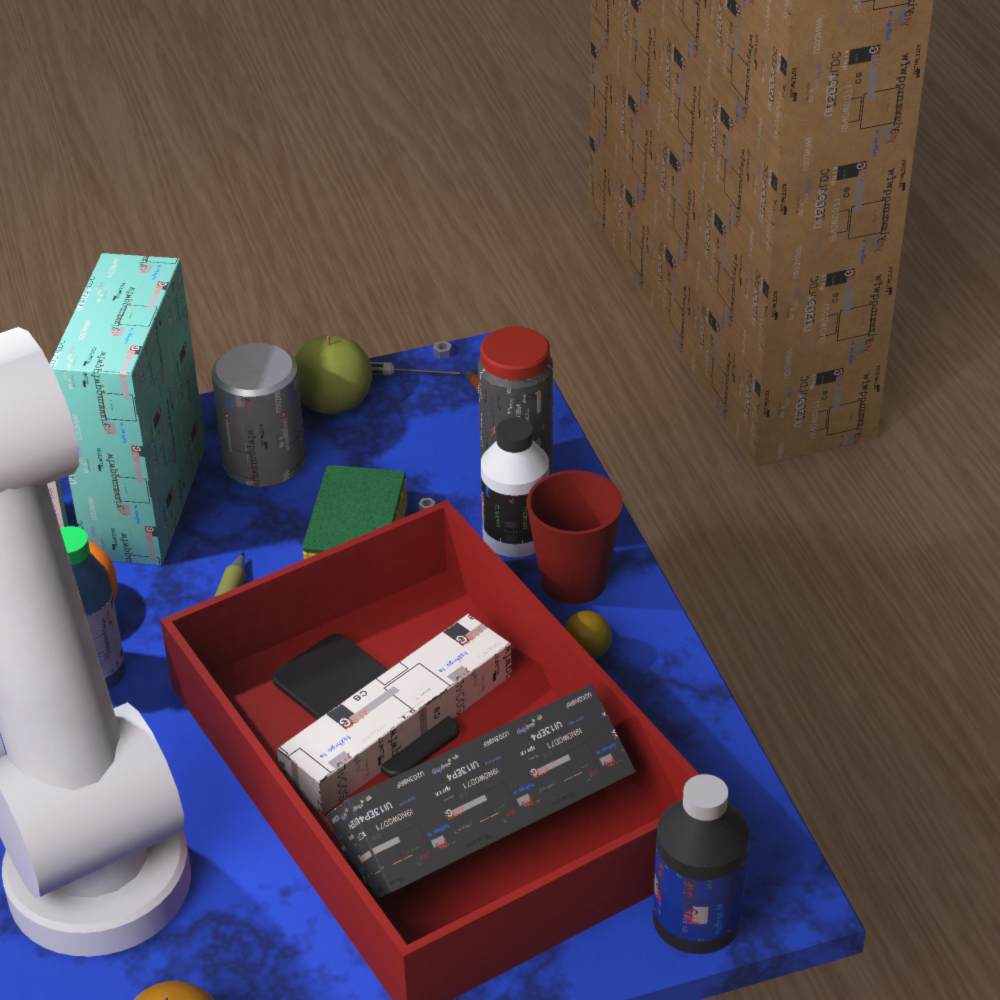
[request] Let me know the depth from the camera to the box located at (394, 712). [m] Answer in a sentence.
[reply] It's 1.67 metres away.
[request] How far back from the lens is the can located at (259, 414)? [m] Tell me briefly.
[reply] Depth: 1.87 metres.
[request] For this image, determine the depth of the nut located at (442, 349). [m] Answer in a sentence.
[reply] Its depth is about 2.07 metres.
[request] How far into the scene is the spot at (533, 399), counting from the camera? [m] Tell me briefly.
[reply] Roughly 1.84 metres.
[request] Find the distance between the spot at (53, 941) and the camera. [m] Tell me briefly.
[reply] Roughly 1.54 metres.
